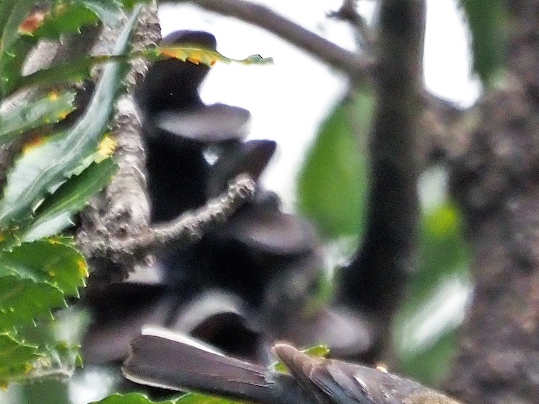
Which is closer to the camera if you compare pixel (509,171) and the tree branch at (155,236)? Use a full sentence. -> Between pixel (509,171) and the tree branch at (155,236), the one that comes first in depth is the tree branch at (155,236).
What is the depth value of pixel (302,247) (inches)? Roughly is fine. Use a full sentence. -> From the lens, pixel (302,247) is about 26 in away.
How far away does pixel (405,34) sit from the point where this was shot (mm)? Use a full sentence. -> Looking through the camera, pixel (405,34) is about 707 mm away.
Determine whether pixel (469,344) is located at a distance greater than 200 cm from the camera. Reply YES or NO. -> NO
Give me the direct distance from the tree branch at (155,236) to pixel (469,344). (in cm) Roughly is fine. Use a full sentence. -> Measured point to point, the tree branch at (155,236) and pixel (469,344) are 22 cm apart.
